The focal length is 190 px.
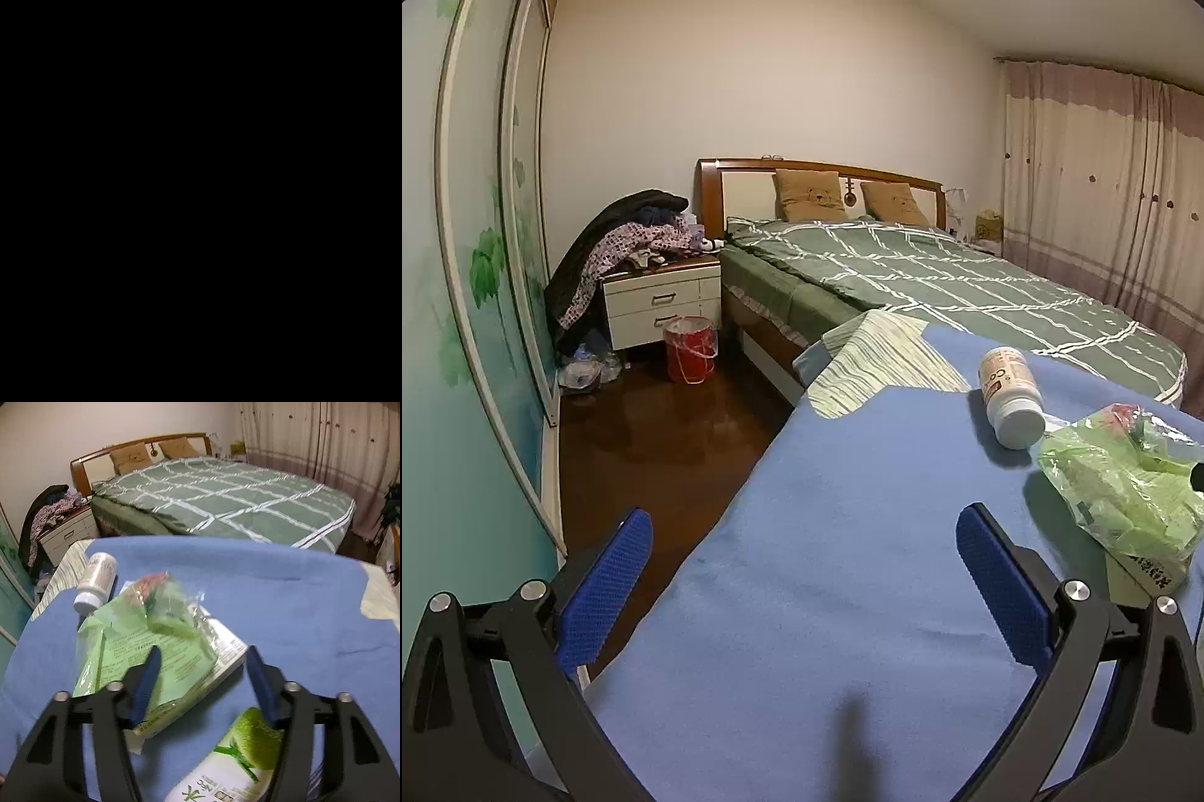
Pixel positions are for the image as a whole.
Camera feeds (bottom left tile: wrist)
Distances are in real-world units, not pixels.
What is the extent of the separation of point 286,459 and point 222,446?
1080mm

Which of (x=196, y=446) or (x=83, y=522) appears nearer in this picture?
(x=83, y=522)

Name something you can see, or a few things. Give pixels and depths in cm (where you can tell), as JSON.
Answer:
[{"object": "green bag", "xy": [149, 636], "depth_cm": 16.4}, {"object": "box", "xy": [220, 648], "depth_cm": 15.7}, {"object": "bottle", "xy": [236, 765]}, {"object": "jar", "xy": [97, 584], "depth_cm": 21.5}]

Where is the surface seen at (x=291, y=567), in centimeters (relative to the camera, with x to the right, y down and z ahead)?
(13.2, -4.9, 24.6)

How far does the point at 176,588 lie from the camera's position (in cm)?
17.8

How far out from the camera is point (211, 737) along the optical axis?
135mm

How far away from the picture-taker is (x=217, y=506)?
0.88 m

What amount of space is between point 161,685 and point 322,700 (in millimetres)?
106

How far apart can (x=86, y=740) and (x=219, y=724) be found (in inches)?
5.22

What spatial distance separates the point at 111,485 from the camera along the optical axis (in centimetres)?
142.9

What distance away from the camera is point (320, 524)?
0.74 metres

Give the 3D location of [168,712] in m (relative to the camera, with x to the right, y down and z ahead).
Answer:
(-0.023, 0.080, 0.120)

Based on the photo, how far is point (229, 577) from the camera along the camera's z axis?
0.828 feet

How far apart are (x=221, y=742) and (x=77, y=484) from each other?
2.31 meters

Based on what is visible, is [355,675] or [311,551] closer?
[355,675]

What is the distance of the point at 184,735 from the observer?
13.7 cm

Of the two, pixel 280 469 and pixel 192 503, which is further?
pixel 280 469

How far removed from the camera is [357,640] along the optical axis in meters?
0.17
